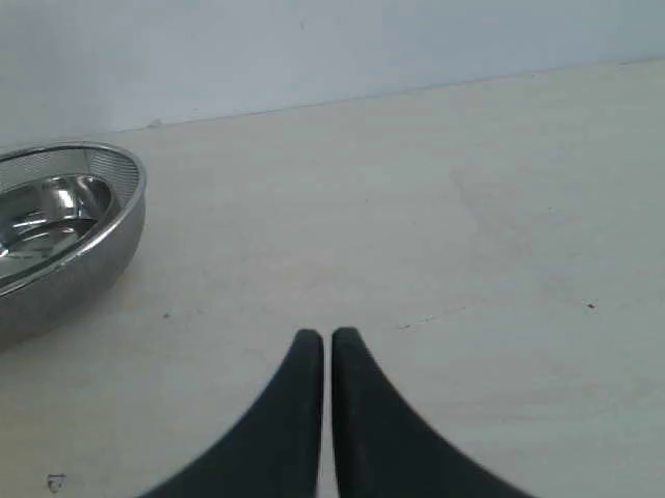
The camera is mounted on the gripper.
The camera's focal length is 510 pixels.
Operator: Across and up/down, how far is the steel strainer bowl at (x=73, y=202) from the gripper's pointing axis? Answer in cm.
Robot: Left by 20.8 centimetres, down by 5.8 centimetres.
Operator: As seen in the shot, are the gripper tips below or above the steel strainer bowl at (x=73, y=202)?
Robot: Below.
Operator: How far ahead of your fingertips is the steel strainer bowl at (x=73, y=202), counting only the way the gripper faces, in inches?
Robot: 12.1 inches.
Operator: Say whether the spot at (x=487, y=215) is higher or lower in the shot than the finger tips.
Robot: Higher.
